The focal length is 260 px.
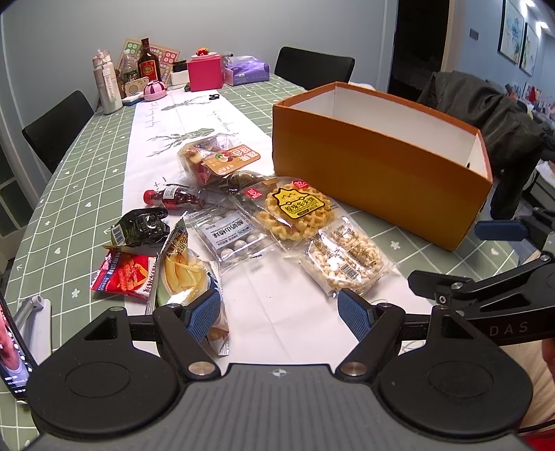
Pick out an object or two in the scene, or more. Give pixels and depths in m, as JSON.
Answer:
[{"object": "chip bag", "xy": [180, 271], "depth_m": 0.177}, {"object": "white runner", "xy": [278, 312], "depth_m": 0.238}]

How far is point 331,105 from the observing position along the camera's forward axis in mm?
466

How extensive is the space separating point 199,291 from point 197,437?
14.3cm

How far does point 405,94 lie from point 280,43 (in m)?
2.679

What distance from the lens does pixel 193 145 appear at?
1.035 ft

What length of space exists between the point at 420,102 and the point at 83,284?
1126mm

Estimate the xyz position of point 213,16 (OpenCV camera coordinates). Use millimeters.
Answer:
(-290, -958, 820)

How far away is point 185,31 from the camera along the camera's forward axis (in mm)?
823

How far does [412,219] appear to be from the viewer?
0.295m

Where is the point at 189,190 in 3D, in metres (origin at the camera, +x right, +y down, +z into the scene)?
(-0.122, -0.057, 0.334)

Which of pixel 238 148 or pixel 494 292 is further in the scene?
pixel 238 148

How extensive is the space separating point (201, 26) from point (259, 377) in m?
1.269

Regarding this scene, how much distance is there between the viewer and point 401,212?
11.84 inches

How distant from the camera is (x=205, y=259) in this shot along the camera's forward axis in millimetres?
283

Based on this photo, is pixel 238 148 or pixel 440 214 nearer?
pixel 440 214

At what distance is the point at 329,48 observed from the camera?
1.114m

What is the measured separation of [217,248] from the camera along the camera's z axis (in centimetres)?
27.0
